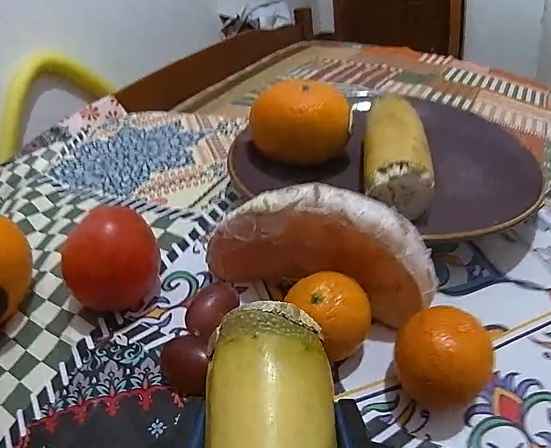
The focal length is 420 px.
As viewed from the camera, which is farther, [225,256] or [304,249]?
[225,256]

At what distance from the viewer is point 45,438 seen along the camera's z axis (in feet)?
0.439

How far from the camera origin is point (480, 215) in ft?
0.638

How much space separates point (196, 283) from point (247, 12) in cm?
192.7

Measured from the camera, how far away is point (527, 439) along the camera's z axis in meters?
0.119

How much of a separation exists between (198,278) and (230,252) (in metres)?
0.029

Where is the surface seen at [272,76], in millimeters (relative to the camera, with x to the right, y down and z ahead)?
(-6, -397, 1072)

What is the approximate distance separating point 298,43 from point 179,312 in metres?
1.337

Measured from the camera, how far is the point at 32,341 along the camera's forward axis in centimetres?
17.9

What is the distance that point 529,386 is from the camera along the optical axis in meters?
0.137

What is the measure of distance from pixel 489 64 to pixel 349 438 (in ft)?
7.136

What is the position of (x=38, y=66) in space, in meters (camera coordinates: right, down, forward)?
(-0.754, -0.558, 1.148)

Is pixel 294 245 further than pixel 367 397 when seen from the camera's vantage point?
Yes

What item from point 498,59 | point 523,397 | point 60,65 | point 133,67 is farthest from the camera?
point 498,59

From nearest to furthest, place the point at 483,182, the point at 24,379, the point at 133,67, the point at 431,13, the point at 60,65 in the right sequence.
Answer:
the point at 24,379 < the point at 483,182 < the point at 60,65 < the point at 133,67 < the point at 431,13

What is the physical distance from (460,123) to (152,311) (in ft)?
0.830

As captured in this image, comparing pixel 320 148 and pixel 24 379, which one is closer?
pixel 24 379

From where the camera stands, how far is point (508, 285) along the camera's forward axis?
0.182 m

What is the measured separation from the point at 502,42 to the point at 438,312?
208.8 cm

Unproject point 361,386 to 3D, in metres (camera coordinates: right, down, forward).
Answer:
(0.033, 0.060, 0.145)

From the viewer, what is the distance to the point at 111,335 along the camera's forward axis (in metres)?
0.178

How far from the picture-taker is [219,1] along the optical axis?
185.0 cm

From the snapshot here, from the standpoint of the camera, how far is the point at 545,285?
0.590 feet
